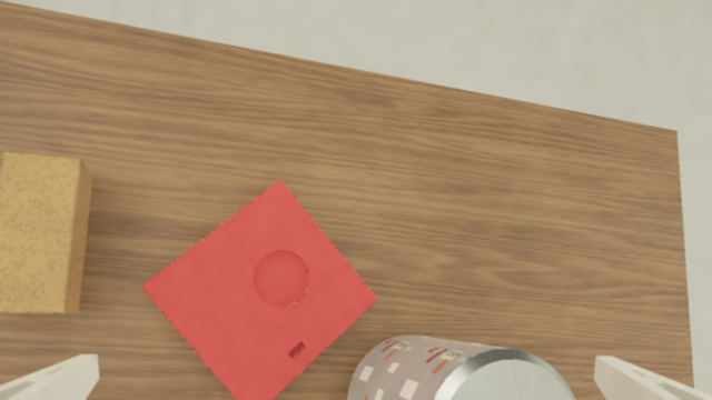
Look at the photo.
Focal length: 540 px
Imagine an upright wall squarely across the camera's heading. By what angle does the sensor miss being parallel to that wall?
~70°

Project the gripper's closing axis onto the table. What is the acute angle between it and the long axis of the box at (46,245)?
~90°

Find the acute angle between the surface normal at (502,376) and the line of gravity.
~0°

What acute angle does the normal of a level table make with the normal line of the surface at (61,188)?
~0°

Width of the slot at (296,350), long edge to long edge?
~0.2in

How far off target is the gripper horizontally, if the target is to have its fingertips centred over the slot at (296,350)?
~1.1in

